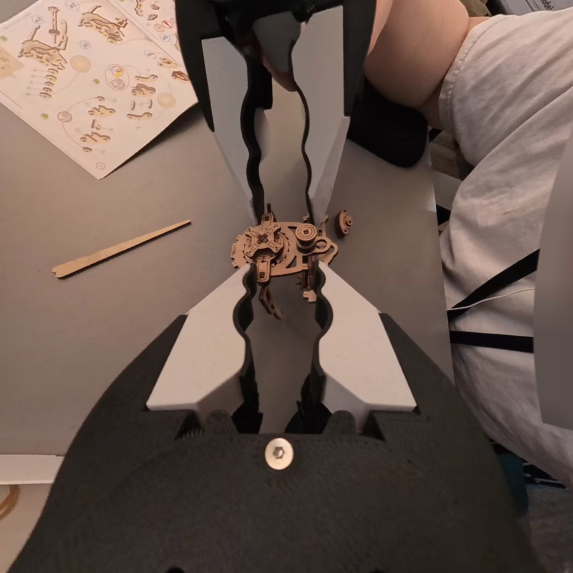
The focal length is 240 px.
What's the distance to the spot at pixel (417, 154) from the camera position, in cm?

32.8

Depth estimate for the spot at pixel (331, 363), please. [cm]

7.4

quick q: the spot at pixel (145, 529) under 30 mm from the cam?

no

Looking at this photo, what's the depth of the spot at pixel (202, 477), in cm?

4.7

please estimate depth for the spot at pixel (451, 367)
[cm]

27.8

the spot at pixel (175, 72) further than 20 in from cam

no

